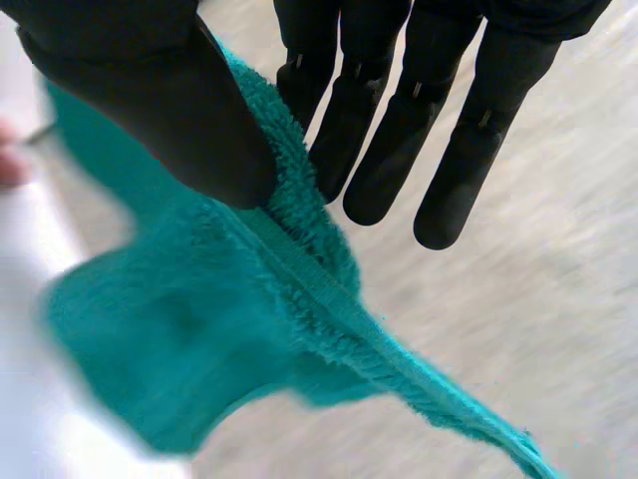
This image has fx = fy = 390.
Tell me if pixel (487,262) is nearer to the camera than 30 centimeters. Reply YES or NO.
NO.
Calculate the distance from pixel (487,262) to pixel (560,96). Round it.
28 centimeters.
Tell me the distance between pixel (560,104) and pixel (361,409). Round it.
51 centimeters.
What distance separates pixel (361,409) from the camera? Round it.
51 centimeters.
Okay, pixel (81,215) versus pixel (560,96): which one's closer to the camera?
Pixel (560,96).
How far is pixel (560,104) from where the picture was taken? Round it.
57 centimeters.
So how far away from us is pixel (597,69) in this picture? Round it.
57 centimeters.
